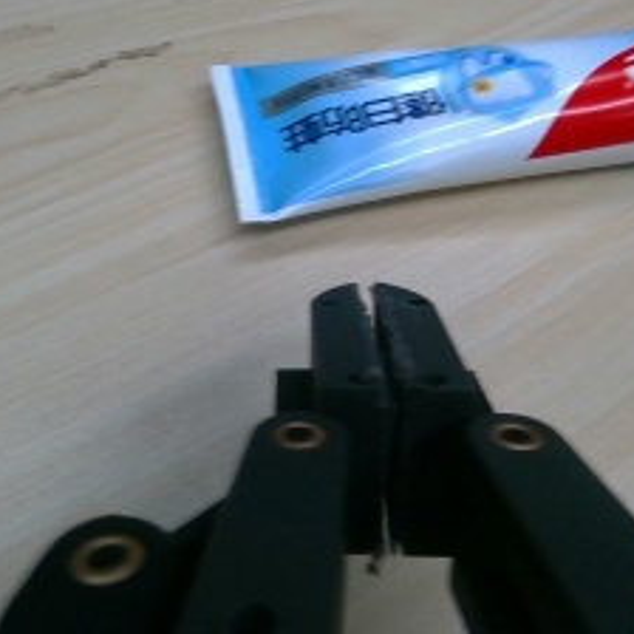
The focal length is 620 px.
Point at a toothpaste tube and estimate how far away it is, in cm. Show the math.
Position in the image: (352, 131)
Opposite edges: (557, 40), (569, 167)
Apparent size = √((569 - 557)² + (167 - 40)²) = 128 px
True size ≈ 3.5 cm
Distance from the camera = focal length · true size / apparent size = 620 · 3.5 / 128 = 17.0 cm
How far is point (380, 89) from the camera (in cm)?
16.4
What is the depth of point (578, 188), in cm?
17.9
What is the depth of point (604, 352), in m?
0.151
